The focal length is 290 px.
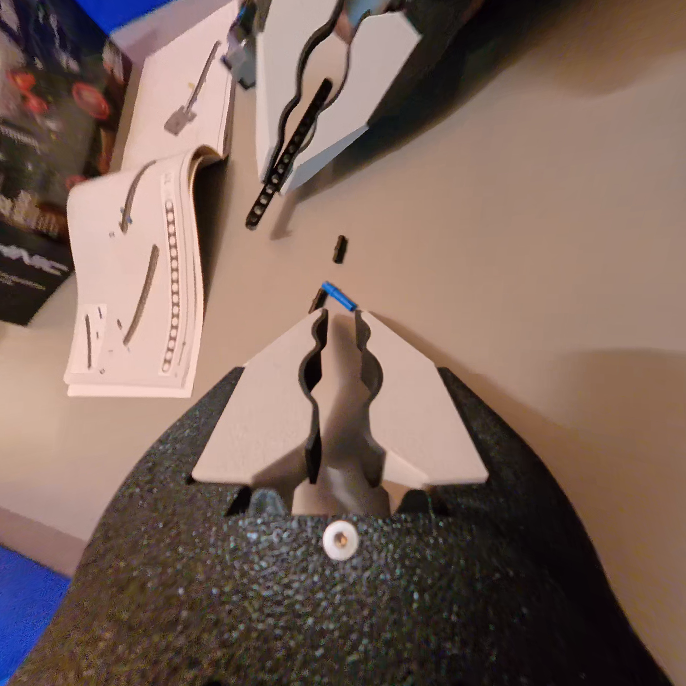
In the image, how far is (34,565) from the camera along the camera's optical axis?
185 millimetres

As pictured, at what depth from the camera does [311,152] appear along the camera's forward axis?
0.161 m

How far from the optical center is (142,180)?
0.674 ft

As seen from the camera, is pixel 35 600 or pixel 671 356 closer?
pixel 671 356

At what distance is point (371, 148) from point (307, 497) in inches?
8.10

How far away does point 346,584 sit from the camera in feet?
0.147

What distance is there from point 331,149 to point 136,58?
365 mm

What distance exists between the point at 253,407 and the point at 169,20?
1.608 feet

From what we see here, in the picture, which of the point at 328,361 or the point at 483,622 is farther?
the point at 328,361

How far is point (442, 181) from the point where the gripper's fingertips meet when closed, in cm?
9.3

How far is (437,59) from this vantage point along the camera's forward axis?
13.9 cm

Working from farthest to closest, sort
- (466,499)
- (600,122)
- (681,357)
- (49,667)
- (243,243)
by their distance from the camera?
(243,243), (600,122), (681,357), (466,499), (49,667)

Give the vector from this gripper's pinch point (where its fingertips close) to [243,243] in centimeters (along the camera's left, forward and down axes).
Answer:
(6.9, 4.7, -5.5)

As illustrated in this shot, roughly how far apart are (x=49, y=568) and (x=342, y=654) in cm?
26.0

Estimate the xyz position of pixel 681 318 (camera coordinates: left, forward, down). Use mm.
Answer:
(-128, 109, -9)

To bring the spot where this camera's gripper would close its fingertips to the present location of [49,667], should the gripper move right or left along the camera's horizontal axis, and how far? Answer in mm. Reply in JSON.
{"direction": "left", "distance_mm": 41}

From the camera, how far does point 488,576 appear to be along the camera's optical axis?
0.046 metres

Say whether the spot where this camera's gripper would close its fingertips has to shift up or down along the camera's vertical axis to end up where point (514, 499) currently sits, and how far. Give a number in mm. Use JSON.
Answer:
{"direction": "down", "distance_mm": 47}

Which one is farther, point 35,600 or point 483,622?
point 35,600

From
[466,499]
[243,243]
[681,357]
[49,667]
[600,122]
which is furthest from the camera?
[243,243]

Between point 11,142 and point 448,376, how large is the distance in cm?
35.9

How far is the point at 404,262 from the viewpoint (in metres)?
0.154

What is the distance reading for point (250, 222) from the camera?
17.0 centimetres

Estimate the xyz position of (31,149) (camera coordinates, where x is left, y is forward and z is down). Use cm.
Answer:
(25.3, 23.4, -15.7)

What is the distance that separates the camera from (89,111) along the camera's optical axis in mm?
281

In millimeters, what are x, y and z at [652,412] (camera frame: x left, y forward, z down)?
(-113, 105, 25)

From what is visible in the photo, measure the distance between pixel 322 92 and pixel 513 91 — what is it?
0.379 feet
